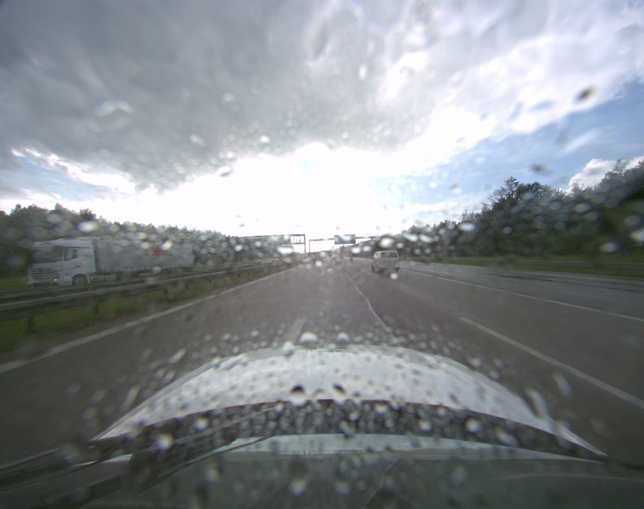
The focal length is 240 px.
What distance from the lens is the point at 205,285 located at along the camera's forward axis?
38.7 feet

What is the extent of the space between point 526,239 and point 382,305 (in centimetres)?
3896

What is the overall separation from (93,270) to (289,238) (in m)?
55.1

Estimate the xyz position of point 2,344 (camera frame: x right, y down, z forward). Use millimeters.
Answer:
(-5630, 1561, 4181)

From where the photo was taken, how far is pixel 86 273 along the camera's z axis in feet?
61.8

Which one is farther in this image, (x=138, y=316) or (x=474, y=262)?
(x=474, y=262)

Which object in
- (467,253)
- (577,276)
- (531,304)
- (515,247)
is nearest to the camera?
(531,304)

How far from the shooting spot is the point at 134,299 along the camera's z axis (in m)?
7.78

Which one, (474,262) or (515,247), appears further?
(515,247)

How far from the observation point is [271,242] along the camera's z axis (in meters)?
74.0

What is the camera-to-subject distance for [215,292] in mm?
10246

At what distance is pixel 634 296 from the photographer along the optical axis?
7.61 metres

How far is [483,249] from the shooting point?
41258 millimetres

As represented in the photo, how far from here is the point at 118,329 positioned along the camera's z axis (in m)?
5.12

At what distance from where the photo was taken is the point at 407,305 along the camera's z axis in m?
7.00

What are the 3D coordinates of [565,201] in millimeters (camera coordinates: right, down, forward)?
(41813, -8815, 42165)

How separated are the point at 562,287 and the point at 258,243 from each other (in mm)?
71250

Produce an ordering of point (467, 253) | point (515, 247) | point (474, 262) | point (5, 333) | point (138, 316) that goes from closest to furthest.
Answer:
point (5, 333), point (138, 316), point (474, 262), point (515, 247), point (467, 253)

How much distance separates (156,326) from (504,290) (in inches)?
452

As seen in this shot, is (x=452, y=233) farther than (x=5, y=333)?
Yes

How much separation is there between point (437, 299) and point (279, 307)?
517 cm

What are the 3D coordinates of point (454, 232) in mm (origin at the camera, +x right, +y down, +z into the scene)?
(35228, -5509, 66154)

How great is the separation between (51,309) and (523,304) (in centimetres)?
1159
